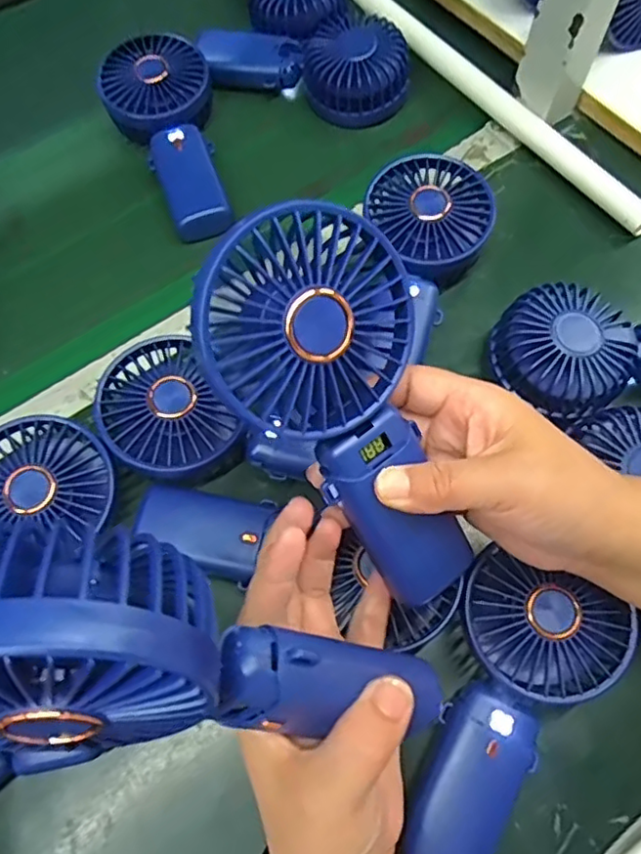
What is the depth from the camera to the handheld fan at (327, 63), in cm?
51.8
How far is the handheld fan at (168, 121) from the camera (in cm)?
48.8
